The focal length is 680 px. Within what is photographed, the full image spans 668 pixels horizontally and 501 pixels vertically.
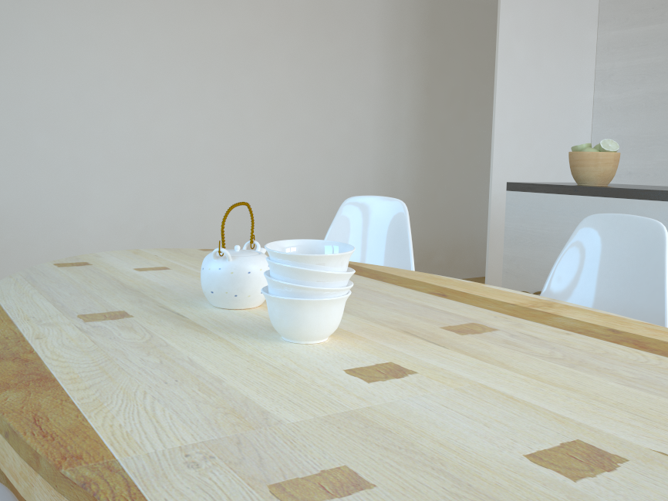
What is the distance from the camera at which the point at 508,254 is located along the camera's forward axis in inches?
124

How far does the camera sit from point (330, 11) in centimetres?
508

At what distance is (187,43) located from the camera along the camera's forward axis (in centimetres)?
449

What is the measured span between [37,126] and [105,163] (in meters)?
0.46

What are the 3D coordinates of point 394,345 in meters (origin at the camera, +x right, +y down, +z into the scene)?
(0.10, 0.16, 1.14)

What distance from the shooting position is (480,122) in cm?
608

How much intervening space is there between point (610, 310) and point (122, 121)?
11.0ft

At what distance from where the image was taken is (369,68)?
5337 millimetres

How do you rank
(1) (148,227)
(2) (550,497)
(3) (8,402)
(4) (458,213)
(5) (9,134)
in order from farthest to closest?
(4) (458,213) > (1) (148,227) > (5) (9,134) > (3) (8,402) > (2) (550,497)

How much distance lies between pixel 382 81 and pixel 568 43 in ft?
4.79

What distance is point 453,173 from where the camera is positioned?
19.6 ft

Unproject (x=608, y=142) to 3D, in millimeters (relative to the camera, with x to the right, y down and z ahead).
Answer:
(1152, -452, 2885)

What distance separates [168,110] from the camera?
448 centimetres

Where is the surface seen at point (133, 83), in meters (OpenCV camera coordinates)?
(-1.30, -1.08, 4.32)

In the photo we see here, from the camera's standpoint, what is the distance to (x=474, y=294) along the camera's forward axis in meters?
1.61

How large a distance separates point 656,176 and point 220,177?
2885 millimetres

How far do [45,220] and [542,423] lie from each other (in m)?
3.90

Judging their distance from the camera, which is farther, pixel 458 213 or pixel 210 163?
pixel 458 213

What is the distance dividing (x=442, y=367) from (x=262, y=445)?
0.38 m

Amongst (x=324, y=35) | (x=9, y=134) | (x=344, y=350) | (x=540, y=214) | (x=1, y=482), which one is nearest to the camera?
(x=344, y=350)

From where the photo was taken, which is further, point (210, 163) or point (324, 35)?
point (324, 35)

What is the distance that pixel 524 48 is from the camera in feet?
14.3

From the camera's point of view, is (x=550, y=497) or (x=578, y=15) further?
(x=578, y=15)
